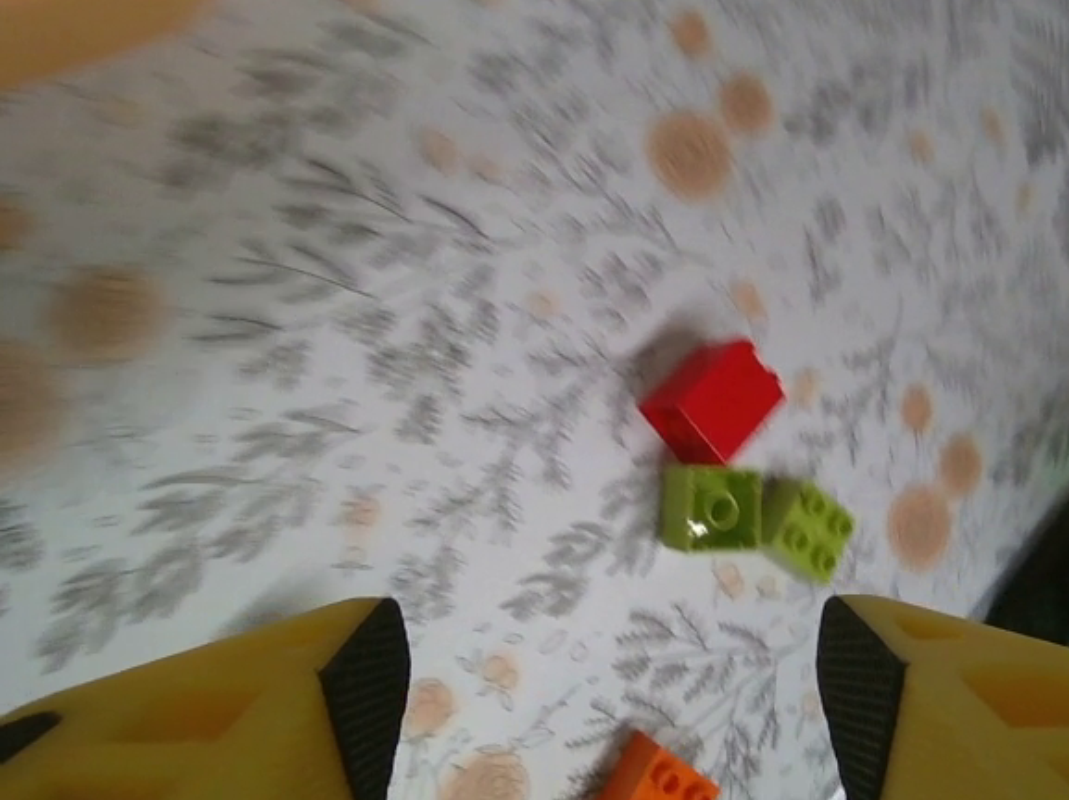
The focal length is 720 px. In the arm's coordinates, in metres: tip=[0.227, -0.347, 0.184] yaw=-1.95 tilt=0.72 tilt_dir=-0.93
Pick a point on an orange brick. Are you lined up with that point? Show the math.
Orange brick: at (653, 778)
Going straight down, the gripper lands at: (404, 535)
Gap right in the image ≈ 0.084 m
Gap up in the image ≈ -0.087 m
Image right, in the arm's axes = (cos(yaw), sin(yaw)) = (cos(-1.95), sin(-1.95)) = (-0.370, -0.929)
Image up, in the arm's axes = (-sin(yaw), cos(yaw)) = (0.929, -0.370)
Move = gap right · image right + gap up · image up = 0.084 · (-0.370, -0.929) + (-0.087) · (0.929, -0.370) = (-0.112, -0.046) m
Target = tip + move = (0.227, -0.347) + (-0.112, -0.046) = (0.115, -0.393) m
Distance to move = √((-0.112)² + (-0.046)²) = 0.121 m
Lined up (within 0.02 m)? 0.121 ≥ 0.02, so no
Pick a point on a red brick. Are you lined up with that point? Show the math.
Red brick: at (708, 399)
Going straight down, the gripper lands at: (404, 535)
Gap right in the image ≈ 0.101 m
Gap up in the image ≈ 0.046 m
Image right, in the arm's axes = (cos(yaw), sin(yaw)) = (cos(-1.95), sin(-1.95)) = (-0.370, -0.929)
Image up, in the arm's axes = (-sin(yaw), cos(yaw)) = (0.929, -0.370)
Move = gap right · image right + gap up · image up = 0.101 · (-0.370, -0.929) + 0.046 · (0.929, -0.370) = (0.005, -0.111) m
Target = tip + move = (0.227, -0.347) + (0.005, -0.111) = (0.232, -0.458) m
Distance to move = √(0.005² + (-0.111)²) = 0.111 m
Lined up (within 0.02 m)? 0.111 ≥ 0.02, so no
